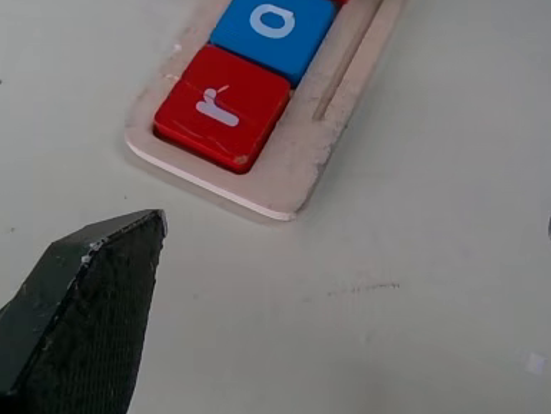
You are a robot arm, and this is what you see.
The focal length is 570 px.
(1) Distance of the surface at (20, 195) from the lens?
a) 33.3cm b) 16.7cm
Solution: b) 16.7cm
(2) Which object has the greater depth, the surface at (541, 156) or the surface at (508, 391)?
a) the surface at (541, 156) b) the surface at (508, 391)
Solution: a) the surface at (541, 156)
(3) What's the camera's distance to the tray at (324, 138)?
a) 35.5cm b) 17.0cm
Solution: b) 17.0cm
